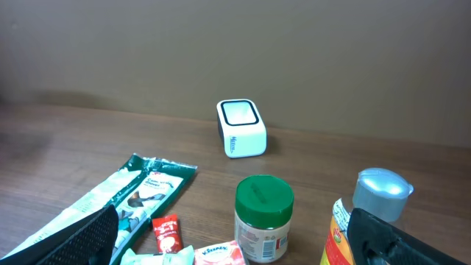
Q: how far forward along the gripper's axis is the bottle at pixel (383, 190) relative to the finger tips
A: 2.6 inches
Q: What is the depth gap between the gripper fingertips and the packet at pixel (165, 227), along the approach direction only?
A: 6.3 inches
Q: Fingertips to the barcode at pixel (268, 244), what's the distance?
A: 7.6 inches
Q: Moving forward 4.5 inches along where it's aimed, does the hand stay short of the jar at pixel (263, 192)? Write 1 for yes and 0 for no.
A: 1
Q: How far are the pincers' tips from the package at pixel (219, 254)?
A: 7.5 inches
Q: Calculate the tool-frame translation, excluding approach, that aligns the gripper with the packet at pixel (165, 227).
A: Left 3.5 inches / down 6.8 inches
Q: Tell me the sideways offset of the jar at pixel (263, 192) relative to the end effector.
A: Right 1.3 inches
Q: Side offset from my fingertips to the bottle at pixel (383, 190)?
A: Right 4.3 inches
